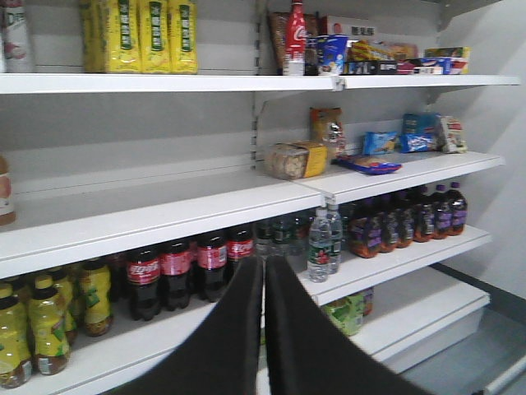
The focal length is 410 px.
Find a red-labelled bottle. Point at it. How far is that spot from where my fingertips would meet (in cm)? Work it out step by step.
Where the fingertips would meet: pixel (261, 287), depth ≈ 12.0 cm
Red-labelled bottle: pixel (176, 253), depth ≈ 99.6 cm
Ahead = object depth − fingertip depth = 99.6 − 12.0 = 87.6 cm
Right of the fingertips ≈ -20.7 cm
Down from the fingertips ≈ 13.5 cm
Total distance = √(ahead² + right² + down²) = √(87.6² + (-20.7)² + 13.5²) = 91.0 cm
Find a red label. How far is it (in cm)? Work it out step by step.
Location: (143, 273)
Edges: (128, 274), (159, 270)
Apparent size = √((159 − 128)² + (274 − 270)²) = 31 px
Physical size ≈ 7.2 cm
Distance = focal length × physical size ÷ apparent size = 410 × 7.2 ÷ 31 = 95.2 cm
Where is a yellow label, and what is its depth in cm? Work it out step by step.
Location: (189, 57)
Edges: (170, 37), (195, 36)
Apparent size = √((195 − 170)² + (37 − 36)²) = 25 px
Physical size ≈ 5.3 cm
Distance = focal length × physical size ÷ apparent size = 410 × 5.3 ÷ 25 = 86.9 cm
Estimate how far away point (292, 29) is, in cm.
94.2
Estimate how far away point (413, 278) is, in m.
1.736
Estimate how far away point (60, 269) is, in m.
0.841
